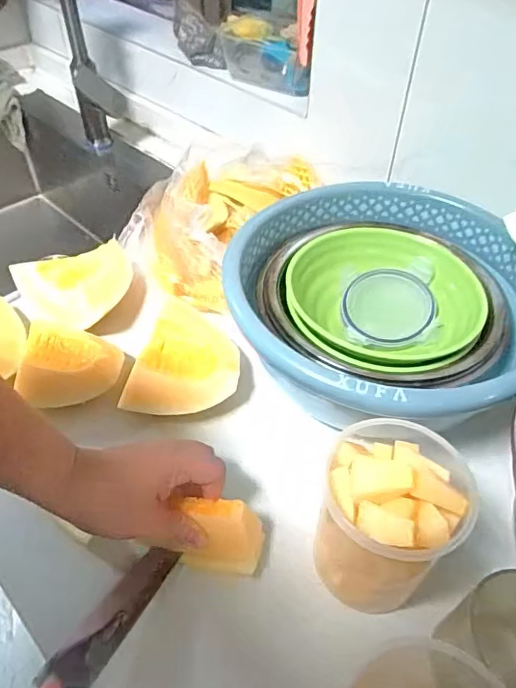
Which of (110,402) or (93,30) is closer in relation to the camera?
(110,402)

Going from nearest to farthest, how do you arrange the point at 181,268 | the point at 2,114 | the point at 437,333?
1. the point at 437,333
2. the point at 181,268
3. the point at 2,114

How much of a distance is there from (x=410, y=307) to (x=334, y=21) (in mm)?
505

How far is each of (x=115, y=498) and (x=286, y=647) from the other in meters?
0.182

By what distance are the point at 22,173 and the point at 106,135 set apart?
33.5cm

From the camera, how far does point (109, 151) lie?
3.096 ft

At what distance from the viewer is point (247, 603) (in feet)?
1.391

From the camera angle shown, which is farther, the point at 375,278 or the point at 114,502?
the point at 375,278

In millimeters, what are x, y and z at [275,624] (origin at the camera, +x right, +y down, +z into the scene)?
(14, 225, 413)

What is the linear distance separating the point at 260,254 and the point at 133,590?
353 millimetres

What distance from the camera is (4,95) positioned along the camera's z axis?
1069 millimetres

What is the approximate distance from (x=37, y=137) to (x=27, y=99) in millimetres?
77

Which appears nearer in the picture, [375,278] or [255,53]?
[375,278]

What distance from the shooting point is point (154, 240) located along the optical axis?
66.3 cm

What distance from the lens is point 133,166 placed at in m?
0.932

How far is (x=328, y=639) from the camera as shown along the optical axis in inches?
15.83

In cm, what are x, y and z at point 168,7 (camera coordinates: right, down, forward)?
(-18.6, -70.4, 107.7)

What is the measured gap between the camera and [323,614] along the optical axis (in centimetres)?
41.5

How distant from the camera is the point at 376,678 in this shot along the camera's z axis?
378 mm

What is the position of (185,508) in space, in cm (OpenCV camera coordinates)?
(-5.7, 13.0, 40.8)

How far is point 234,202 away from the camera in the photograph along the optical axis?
2.476ft

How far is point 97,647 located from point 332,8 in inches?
33.61

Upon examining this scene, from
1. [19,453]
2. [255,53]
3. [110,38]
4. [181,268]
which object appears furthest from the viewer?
[110,38]
